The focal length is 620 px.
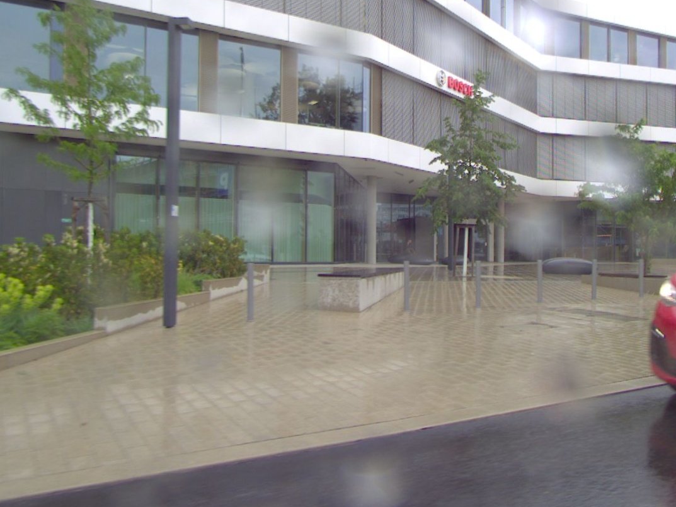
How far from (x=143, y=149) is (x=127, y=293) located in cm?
1440

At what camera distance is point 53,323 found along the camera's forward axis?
827 centimetres

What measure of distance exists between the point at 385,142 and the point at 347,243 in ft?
21.6

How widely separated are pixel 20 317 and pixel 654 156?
82.0 ft

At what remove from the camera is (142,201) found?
78.6 ft

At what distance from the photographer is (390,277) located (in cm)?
1520

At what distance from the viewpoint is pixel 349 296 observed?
1148 centimetres

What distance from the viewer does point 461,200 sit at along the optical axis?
21831 mm

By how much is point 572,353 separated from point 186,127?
1856 cm

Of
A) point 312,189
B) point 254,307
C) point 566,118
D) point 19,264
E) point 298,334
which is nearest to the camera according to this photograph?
point 298,334

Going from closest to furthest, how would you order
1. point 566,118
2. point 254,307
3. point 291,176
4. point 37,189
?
point 254,307 → point 37,189 → point 291,176 → point 566,118

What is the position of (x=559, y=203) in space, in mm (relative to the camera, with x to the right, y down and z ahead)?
(19980, -4398, 55236)

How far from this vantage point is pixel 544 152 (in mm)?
43112

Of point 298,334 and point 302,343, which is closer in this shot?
point 302,343

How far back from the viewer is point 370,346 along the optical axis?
7.83 metres

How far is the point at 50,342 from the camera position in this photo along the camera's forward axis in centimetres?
762

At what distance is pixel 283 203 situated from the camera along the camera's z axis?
113 feet

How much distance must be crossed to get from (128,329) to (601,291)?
1113cm

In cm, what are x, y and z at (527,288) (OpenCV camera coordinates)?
(473, 82, 1535)

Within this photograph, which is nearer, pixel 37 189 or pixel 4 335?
pixel 4 335

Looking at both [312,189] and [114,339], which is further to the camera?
[312,189]

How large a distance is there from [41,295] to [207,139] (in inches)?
587

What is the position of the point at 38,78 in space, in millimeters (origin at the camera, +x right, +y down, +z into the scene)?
(-5663, -3185, 11826)
